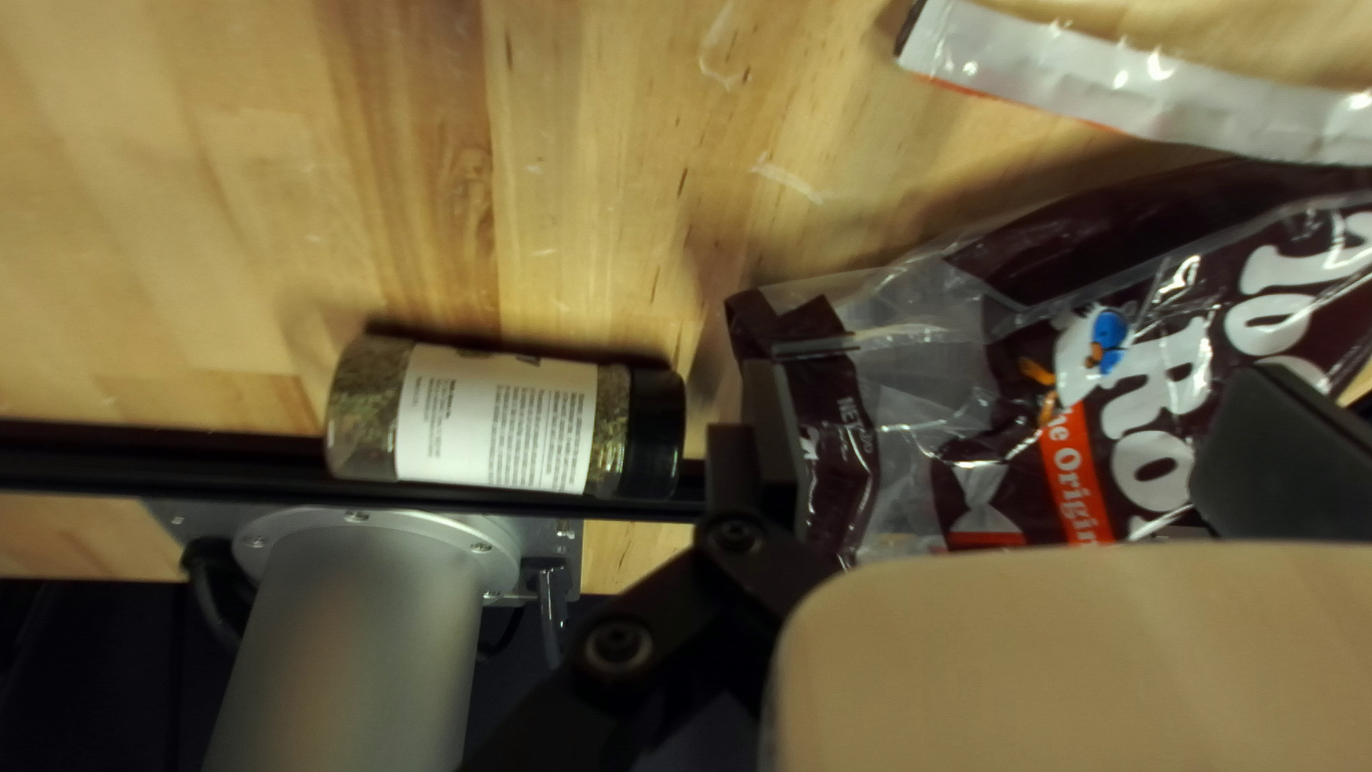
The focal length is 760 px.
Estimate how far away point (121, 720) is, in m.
0.614
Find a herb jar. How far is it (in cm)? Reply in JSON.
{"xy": [459, 417], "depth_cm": 22.7}
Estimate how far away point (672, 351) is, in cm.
26.0
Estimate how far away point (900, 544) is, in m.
0.243
